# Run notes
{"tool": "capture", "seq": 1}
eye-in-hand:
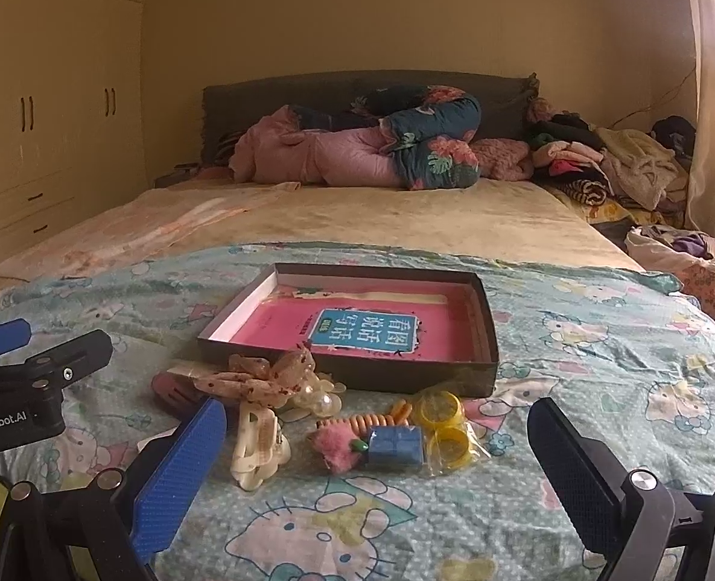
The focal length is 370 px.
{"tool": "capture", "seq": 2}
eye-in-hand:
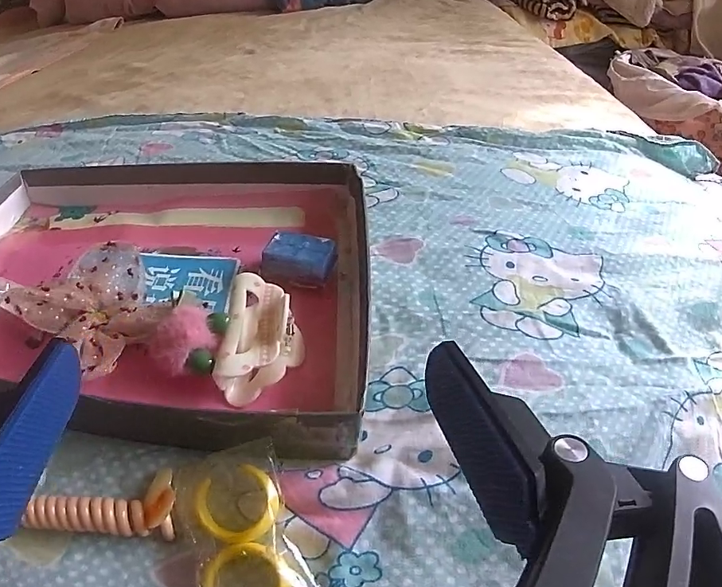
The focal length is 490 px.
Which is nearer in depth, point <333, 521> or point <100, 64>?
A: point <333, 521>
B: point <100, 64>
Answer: A
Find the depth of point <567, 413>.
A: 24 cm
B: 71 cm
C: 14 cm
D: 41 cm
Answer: A
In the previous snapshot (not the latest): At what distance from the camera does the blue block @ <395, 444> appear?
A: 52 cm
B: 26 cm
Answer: B
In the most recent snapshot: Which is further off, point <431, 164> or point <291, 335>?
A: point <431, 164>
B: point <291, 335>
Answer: A
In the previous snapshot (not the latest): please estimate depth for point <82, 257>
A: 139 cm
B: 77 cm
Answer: B
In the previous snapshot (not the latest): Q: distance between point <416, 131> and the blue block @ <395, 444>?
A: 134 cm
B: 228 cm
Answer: A
